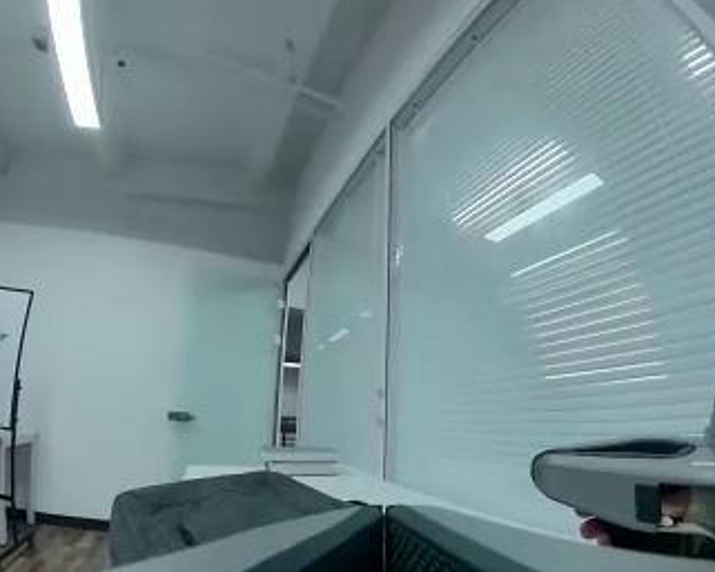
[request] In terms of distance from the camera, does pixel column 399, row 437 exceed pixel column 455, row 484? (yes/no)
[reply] yes
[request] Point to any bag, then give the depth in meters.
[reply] column 208, row 506, 0.44 m
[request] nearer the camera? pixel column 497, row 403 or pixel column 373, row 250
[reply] pixel column 497, row 403
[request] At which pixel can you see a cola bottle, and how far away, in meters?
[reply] I don't see any cola bottle in this image.
